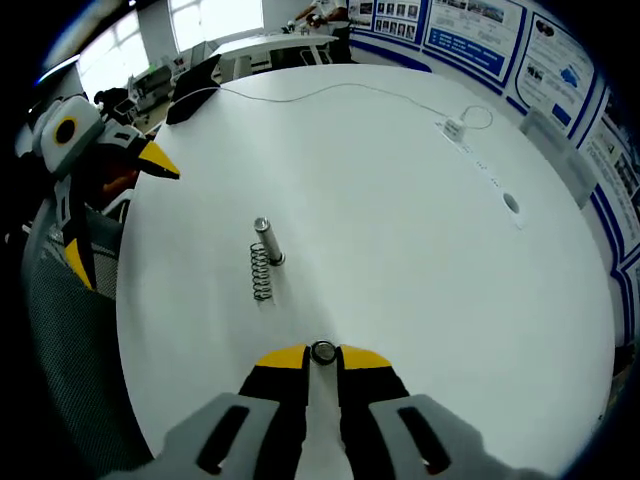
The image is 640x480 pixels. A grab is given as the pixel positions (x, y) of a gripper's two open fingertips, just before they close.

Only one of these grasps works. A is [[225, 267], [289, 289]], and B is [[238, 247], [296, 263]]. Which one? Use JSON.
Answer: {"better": "B", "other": "misses"}

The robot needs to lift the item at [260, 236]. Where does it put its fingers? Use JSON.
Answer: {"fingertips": [[239, 235], [299, 263]]}

